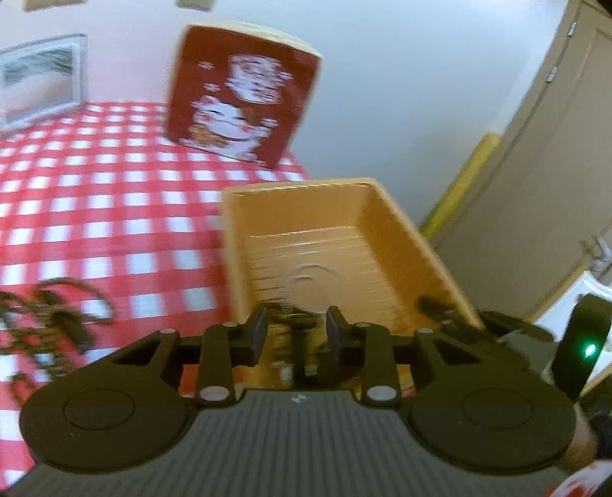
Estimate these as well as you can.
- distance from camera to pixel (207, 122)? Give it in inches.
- From where the picture was taken, pixel (207, 122) is about 16.8 in away.
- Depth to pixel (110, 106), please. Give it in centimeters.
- The z-distance from the camera to pixel (110, 106) is 47.2 cm.
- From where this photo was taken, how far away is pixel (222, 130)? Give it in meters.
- In camera coordinates, pixel (222, 130) has a depth of 0.438 m.
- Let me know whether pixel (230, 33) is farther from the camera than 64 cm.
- No
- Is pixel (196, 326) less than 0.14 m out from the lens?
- No
